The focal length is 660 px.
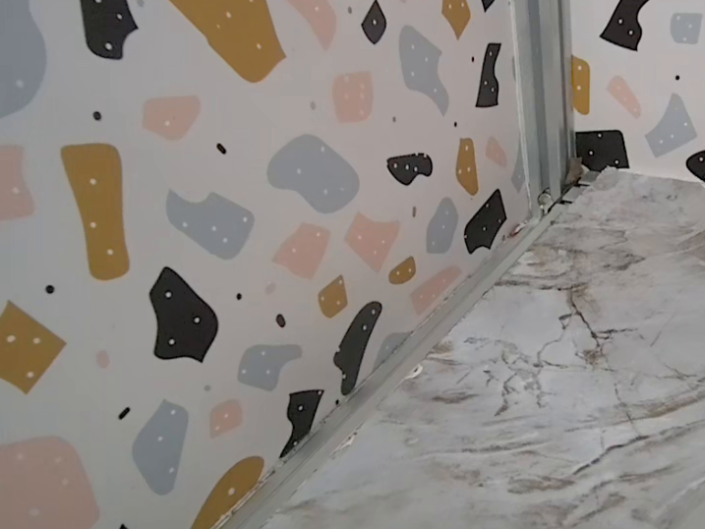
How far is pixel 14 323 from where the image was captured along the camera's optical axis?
287mm

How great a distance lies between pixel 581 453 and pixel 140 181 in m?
0.215

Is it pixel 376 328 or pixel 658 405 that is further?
pixel 376 328

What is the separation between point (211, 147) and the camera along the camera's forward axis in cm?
33.4

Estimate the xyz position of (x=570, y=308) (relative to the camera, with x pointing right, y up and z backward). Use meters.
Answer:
(0.123, -0.023, -0.359)

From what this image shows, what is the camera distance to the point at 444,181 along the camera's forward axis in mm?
460

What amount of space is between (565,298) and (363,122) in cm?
14.9

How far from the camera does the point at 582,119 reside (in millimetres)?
517

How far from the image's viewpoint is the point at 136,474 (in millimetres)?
328

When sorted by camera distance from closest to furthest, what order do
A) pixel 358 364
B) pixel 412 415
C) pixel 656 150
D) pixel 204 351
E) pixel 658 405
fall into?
pixel 658 405
pixel 412 415
pixel 204 351
pixel 358 364
pixel 656 150

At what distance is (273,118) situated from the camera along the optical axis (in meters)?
0.356

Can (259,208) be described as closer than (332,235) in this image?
Yes

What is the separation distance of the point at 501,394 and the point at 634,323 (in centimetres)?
8.5

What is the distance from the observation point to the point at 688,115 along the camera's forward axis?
0.455 meters

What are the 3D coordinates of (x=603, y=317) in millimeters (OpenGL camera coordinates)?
(137, -27, -344)

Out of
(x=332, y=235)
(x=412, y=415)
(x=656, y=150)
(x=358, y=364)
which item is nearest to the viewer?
(x=412, y=415)

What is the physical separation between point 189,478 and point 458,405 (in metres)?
0.136

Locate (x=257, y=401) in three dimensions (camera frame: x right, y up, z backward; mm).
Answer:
(-46, -70, -372)

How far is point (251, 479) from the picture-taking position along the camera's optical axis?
0.375 metres

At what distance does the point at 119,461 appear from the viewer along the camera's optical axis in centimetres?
32.3

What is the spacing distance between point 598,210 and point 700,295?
116 mm

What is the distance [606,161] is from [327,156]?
25.8 centimetres

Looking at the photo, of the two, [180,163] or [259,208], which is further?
[259,208]
